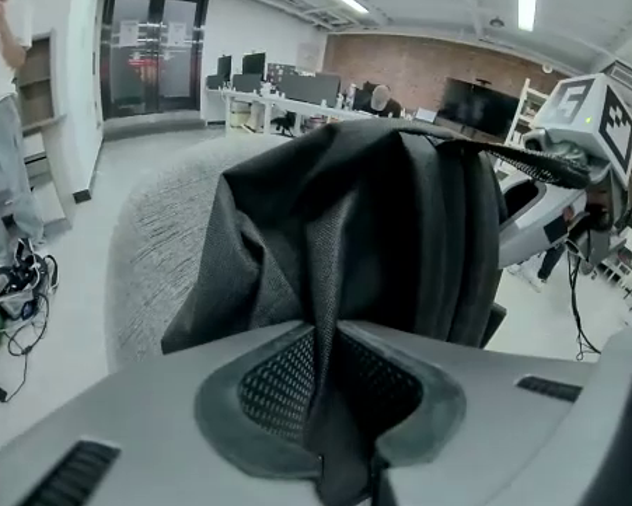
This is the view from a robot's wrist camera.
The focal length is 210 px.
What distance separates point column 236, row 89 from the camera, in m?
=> Around 2.29 metres
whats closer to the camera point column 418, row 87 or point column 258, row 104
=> Point column 258, row 104
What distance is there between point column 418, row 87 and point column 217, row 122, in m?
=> Around 4.09 metres
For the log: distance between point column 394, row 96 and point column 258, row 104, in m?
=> Around 2.81 metres
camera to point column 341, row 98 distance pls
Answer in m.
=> Around 1.50 metres
